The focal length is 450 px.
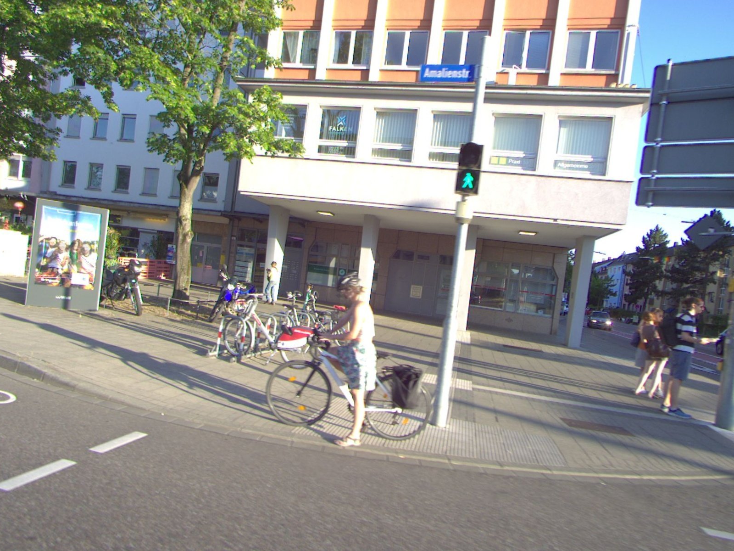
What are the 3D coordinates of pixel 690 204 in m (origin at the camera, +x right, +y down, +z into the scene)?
(5.62, -1.19, 8.01)

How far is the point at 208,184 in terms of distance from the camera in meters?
27.4

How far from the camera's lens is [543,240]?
19473mm

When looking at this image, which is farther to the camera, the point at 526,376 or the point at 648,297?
the point at 648,297

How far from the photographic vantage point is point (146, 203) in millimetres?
26267

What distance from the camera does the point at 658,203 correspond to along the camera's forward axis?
27.1 feet

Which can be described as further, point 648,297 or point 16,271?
point 648,297

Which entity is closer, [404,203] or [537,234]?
[404,203]

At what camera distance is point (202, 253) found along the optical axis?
25752 millimetres

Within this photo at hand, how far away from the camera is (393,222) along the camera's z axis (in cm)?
1992

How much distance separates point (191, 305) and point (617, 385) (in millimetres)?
11893

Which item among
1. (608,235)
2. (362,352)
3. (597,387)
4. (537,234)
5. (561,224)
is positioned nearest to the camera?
(362,352)

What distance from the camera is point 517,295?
21593 mm

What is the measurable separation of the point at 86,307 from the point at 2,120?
8.75m

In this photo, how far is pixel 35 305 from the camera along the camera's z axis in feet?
32.8

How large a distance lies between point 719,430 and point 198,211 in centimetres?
2304

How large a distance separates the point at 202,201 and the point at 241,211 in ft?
8.39

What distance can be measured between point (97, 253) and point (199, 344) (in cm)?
431

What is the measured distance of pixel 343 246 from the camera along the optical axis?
24.4 m

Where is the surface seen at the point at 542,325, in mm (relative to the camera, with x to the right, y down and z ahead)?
(8215, 2261, 21253)

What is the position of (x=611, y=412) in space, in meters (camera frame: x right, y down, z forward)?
(3.95, 2.13, 7.33)

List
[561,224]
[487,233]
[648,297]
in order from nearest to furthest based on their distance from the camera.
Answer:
[561,224] → [487,233] → [648,297]

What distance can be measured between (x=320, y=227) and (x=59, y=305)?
14.6m
